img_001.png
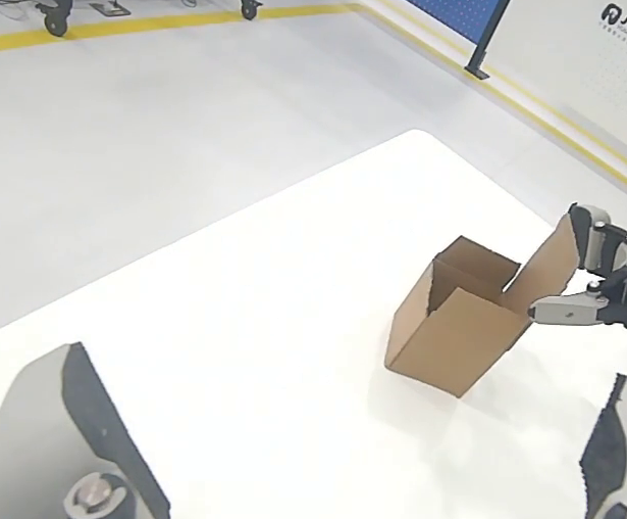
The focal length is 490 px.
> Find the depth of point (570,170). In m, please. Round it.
about 2.6 m
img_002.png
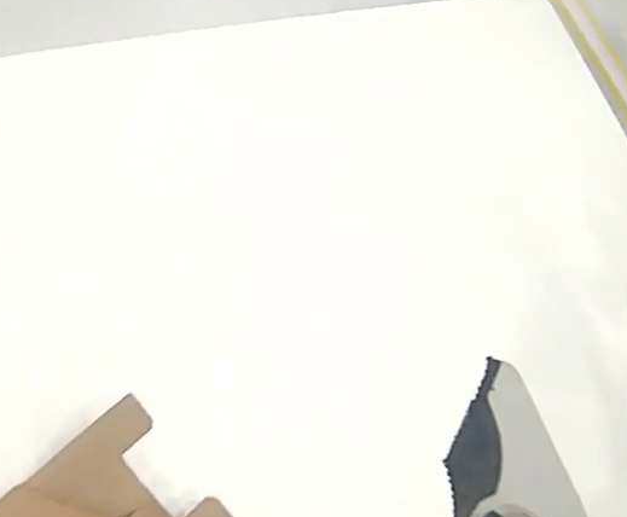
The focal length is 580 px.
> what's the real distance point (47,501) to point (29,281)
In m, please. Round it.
about 0.1 m
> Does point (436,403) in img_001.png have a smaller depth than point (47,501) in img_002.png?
no
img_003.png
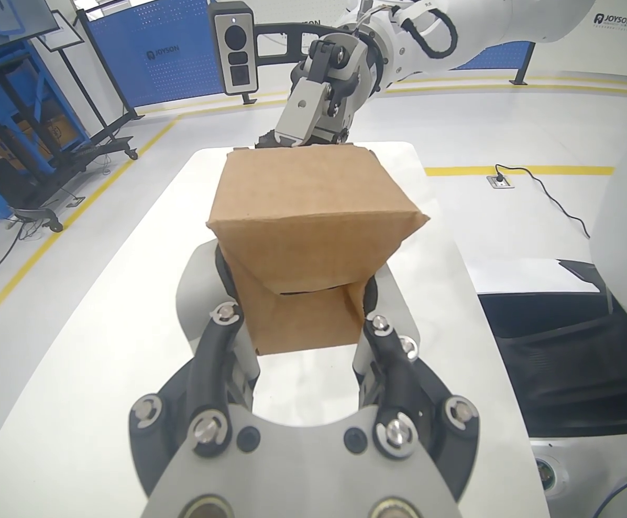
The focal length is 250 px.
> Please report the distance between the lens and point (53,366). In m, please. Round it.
about 0.3 m
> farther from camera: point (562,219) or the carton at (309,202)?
point (562,219)
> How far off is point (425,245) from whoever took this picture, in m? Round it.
about 0.4 m
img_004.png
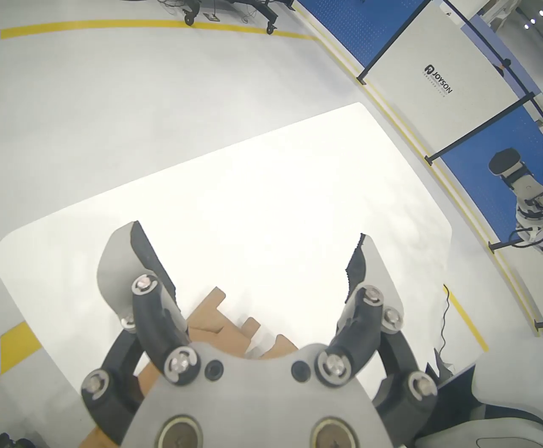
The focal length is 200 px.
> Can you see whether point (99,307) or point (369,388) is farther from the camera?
point (369,388)
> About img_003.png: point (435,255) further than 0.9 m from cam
no
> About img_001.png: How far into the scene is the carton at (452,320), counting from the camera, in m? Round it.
about 0.4 m
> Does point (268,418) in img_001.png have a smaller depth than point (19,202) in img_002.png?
no
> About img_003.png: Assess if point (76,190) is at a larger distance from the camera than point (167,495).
yes
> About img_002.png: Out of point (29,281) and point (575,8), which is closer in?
point (29,281)
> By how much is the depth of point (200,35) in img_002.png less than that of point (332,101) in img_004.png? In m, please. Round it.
1.7 m
